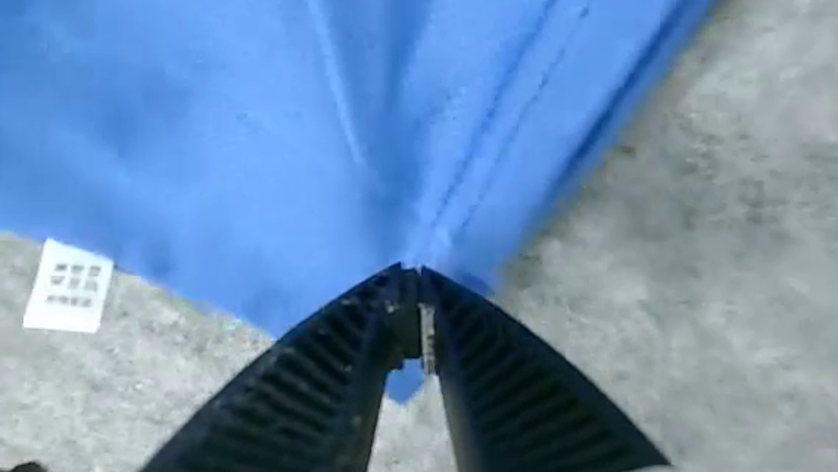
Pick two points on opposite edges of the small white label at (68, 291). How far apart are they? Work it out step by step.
Real span ≈ 2.0 cm
Edges: (34, 282), (104, 302)
Apparent span = √((104 − 34)² + (302 − 282)²) = 73 px
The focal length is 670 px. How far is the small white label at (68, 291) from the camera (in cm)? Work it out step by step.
Distance from the camera = focal length × real span / apparent span = 670 × 2.0 / 73 = 18.4 cm
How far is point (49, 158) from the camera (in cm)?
16.4
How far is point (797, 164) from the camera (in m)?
0.14
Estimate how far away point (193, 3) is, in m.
0.14
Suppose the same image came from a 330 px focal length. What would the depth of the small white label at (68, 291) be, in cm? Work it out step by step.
Distance from the camera = focal length × real span / apparent span = 330 × 2.0 / 73 = 9.0 cm
